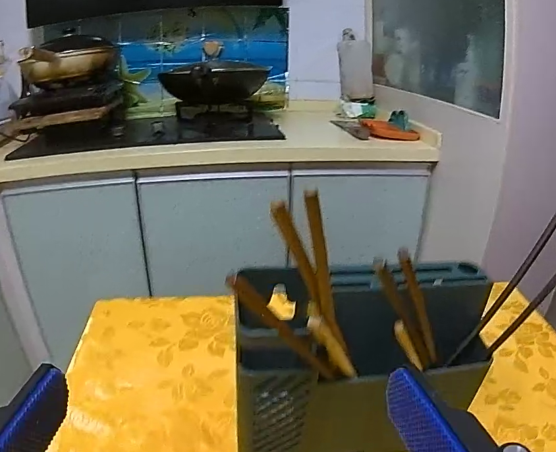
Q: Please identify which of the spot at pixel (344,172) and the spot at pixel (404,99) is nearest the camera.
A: spot at pixel (344,172)
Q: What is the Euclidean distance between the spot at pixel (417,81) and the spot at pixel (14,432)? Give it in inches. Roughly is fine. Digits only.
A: 48
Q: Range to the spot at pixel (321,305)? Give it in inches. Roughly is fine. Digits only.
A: 9
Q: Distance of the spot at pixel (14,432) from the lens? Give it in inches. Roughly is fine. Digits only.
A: 3
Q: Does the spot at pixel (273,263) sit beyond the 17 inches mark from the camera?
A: yes
